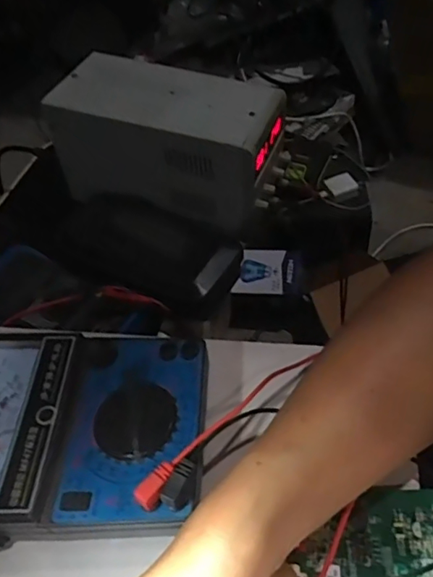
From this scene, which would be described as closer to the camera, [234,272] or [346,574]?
[346,574]

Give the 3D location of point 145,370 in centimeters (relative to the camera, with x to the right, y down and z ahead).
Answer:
(-4.2, 4.9, 32.6)

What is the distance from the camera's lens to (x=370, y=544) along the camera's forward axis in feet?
0.918

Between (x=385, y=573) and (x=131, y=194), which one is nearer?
(x=385, y=573)

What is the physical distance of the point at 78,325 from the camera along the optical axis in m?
0.574

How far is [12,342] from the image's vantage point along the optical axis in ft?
1.132

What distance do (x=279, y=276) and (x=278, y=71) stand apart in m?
0.434

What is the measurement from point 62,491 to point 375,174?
101.5 centimetres

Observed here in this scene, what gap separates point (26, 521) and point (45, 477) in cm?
2.2

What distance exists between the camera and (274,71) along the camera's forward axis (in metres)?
1.037

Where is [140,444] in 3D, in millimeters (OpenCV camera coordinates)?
(-41, 85, 297)

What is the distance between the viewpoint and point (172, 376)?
32.2 cm

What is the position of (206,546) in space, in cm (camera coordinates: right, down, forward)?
(-0.4, 10.3, 21.7)

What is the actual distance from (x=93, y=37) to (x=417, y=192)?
103.4cm

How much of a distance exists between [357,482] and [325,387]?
0.152 ft

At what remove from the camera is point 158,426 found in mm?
303

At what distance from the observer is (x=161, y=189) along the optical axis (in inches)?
25.34

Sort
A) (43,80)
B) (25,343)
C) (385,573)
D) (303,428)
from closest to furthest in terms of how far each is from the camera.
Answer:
(303,428) → (385,573) → (25,343) → (43,80)

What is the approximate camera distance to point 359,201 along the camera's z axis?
91.5cm

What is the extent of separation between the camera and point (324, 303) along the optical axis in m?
0.865

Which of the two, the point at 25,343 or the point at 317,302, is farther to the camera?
the point at 317,302

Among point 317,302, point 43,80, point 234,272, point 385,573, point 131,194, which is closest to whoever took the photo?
point 385,573

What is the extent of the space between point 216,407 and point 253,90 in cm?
41.9
